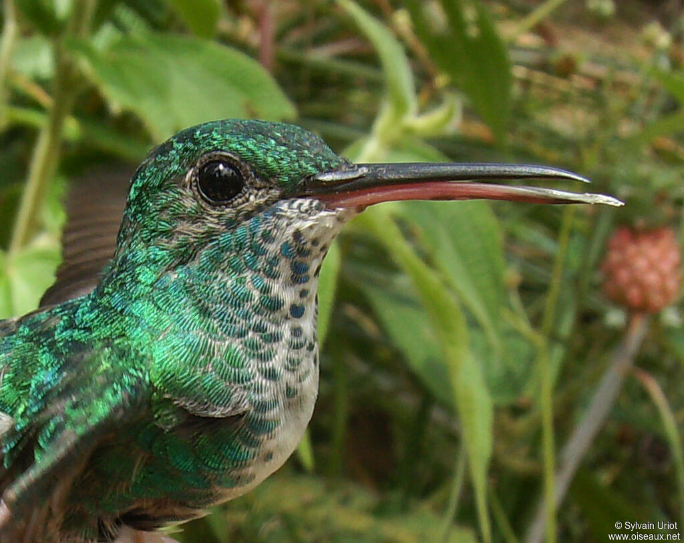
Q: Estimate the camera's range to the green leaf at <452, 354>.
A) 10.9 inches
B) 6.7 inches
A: B
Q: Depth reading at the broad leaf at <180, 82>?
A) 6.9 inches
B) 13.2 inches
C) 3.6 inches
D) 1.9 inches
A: A
